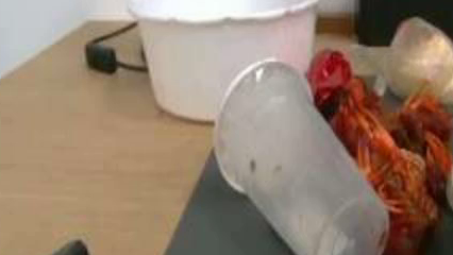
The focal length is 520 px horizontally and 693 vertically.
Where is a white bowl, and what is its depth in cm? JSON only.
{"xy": [208, 26], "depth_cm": 49.9}
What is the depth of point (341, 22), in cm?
82.0
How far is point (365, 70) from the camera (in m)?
0.685
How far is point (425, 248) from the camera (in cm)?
36.9
